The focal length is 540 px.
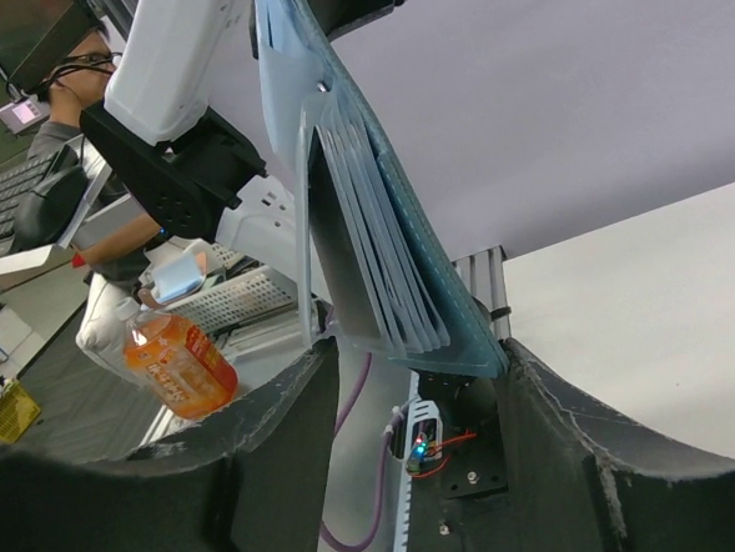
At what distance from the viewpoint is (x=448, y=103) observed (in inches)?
27.27

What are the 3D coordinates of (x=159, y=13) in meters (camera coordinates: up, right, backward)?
(0.170, -0.134, -0.365)

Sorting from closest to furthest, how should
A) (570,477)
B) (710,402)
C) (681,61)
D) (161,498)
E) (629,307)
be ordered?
1. (161,498)
2. (570,477)
3. (710,402)
4. (629,307)
5. (681,61)

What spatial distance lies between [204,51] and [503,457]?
0.415 m

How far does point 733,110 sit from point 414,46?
1.335 ft

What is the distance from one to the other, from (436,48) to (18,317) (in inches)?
186.43

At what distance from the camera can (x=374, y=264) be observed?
11.7 cm

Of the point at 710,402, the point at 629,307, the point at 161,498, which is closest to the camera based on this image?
the point at 161,498

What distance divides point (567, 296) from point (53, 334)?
4.631 meters

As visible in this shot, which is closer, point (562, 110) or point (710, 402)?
point (710, 402)

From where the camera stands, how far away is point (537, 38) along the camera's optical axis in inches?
24.81

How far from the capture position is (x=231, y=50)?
0.699m

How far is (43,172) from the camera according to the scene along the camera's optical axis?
0.640 meters

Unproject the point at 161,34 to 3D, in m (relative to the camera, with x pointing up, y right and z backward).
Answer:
(0.160, -0.135, -0.374)

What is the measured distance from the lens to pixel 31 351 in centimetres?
430.3

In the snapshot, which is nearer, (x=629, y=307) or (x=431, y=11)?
(x=629, y=307)

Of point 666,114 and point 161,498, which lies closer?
point 161,498

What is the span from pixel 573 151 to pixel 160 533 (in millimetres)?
737

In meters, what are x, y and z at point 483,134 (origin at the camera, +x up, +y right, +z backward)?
(0.188, 0.155, -0.710)

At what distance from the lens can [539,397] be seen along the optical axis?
9.5 centimetres

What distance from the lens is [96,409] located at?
118.20 inches

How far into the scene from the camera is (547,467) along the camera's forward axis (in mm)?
84

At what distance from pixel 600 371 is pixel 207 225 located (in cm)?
39.5
